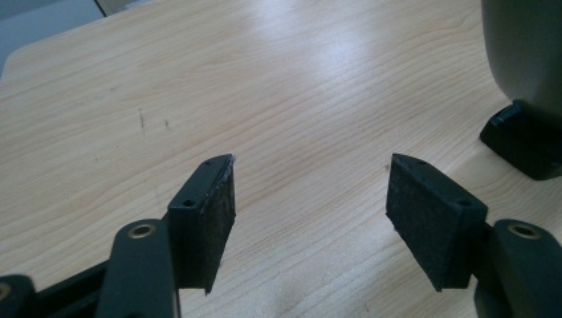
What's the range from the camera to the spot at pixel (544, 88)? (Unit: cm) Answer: 11 centimeters
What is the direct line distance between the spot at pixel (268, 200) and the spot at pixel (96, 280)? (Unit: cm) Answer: 13 centimeters
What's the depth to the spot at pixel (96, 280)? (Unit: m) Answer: 0.06 meters
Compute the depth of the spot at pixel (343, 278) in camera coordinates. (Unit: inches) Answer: 6 inches
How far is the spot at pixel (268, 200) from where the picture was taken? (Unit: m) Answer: 0.19 meters
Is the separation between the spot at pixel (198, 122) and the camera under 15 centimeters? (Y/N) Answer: N
